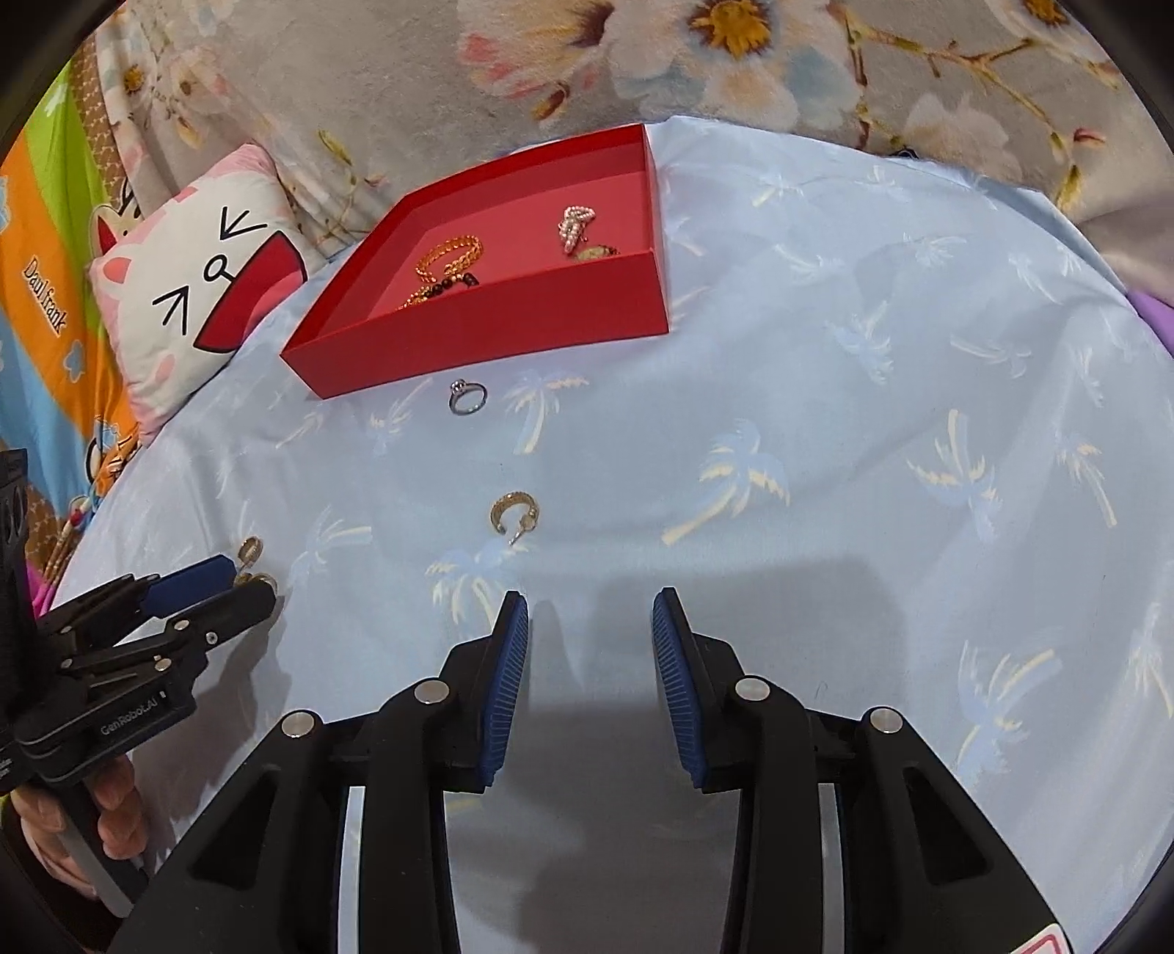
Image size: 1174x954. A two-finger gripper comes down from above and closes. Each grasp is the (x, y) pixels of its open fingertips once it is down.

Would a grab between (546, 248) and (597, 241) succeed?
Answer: Yes

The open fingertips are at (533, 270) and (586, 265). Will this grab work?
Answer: No

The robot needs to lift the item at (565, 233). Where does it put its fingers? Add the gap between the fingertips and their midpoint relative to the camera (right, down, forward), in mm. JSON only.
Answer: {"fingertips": [[553, 236], [599, 225]], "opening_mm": 35, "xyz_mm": [-10, -189, 288]}

